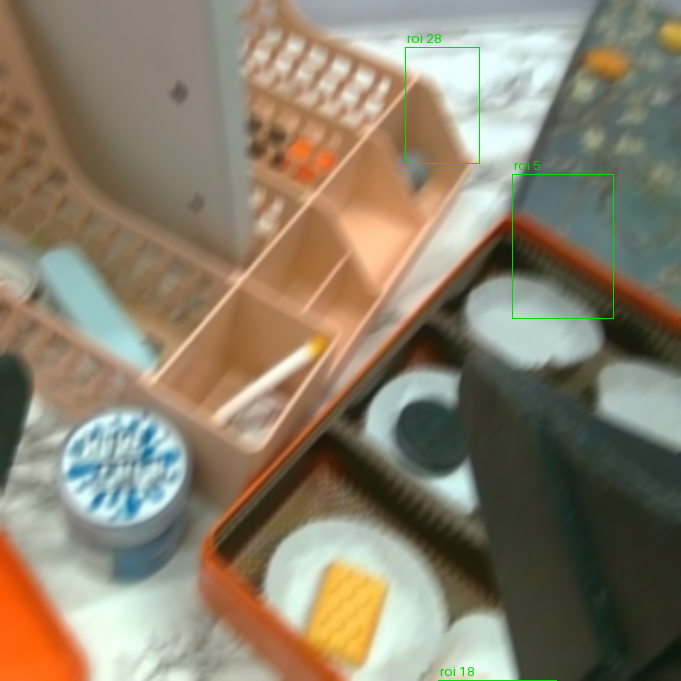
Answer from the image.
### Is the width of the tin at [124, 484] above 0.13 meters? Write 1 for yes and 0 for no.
0

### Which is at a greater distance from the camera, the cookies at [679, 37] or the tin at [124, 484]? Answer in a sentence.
When the cookies at [679, 37] and the tin at [124, 484] are compared by camera distance, the farther is the cookies.

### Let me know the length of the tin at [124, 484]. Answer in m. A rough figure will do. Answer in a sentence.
From one end to the other, the tin at [124, 484] is roughly 0.09 meters.

